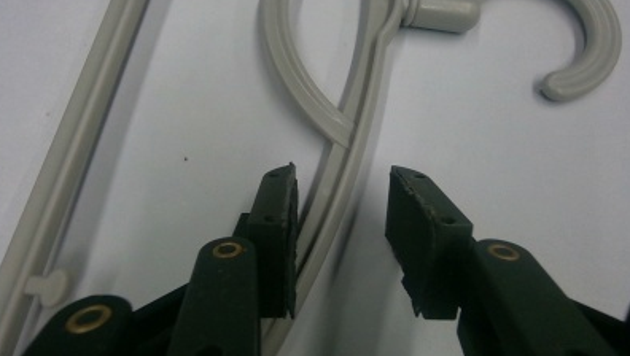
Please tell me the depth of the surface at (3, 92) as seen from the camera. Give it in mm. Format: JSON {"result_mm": 129}
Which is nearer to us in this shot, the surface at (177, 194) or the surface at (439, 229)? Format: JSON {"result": "surface at (439, 229)"}
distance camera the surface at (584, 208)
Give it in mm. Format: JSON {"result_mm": 115}
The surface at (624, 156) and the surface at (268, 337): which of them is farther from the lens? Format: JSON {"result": "surface at (624, 156)"}
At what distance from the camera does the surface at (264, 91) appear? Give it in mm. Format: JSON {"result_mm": 129}
